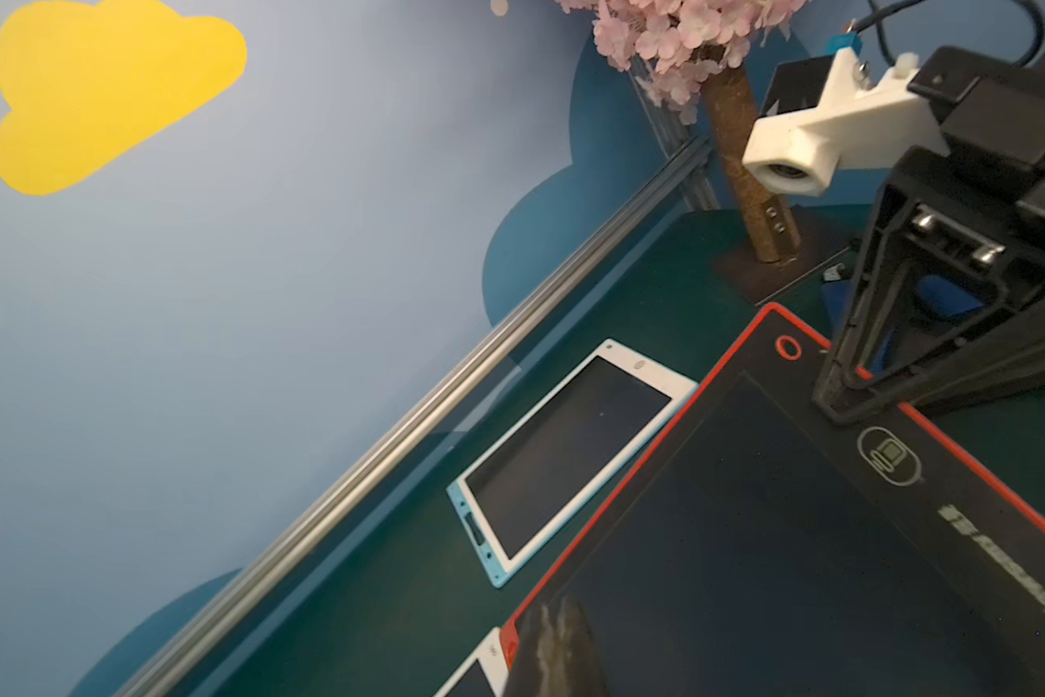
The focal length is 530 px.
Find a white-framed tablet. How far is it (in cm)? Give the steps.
Pixel: (581, 433)
Opposite edges: (470, 540), (653, 361)
Span in pixels = sqrt((653 - 470)^2 + (540 - 361)^2) = 256 px
Actual span ≈ 26.8 cm
Depth = focal length * actual span / span in pixels = 530 * 26.8 / 256 = 55.5 cm
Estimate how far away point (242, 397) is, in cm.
59.6
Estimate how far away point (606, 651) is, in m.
0.226
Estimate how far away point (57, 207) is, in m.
0.486
